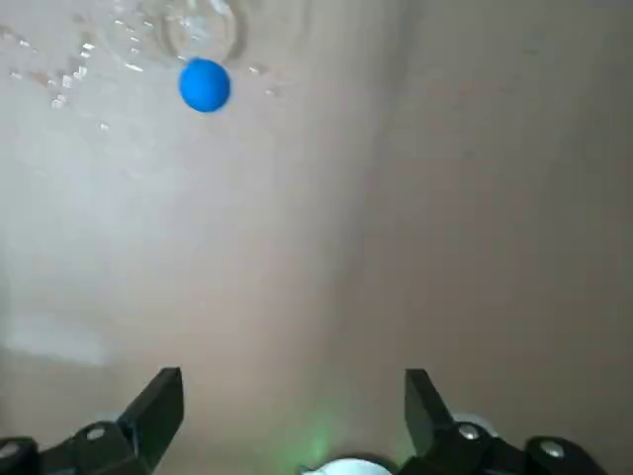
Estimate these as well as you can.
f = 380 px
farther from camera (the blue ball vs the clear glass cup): The clear glass cup
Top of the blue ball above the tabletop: 20 centimetres
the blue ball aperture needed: 3 centimetres
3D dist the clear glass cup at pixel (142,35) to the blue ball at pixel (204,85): 25 centimetres
